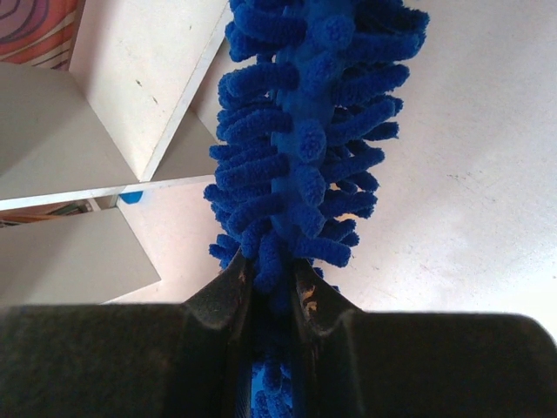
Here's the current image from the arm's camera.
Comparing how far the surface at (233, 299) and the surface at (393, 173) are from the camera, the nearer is the surface at (233, 299).
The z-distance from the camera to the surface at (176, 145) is 35.7 centimeters.
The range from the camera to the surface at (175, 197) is 46.9 centimeters.
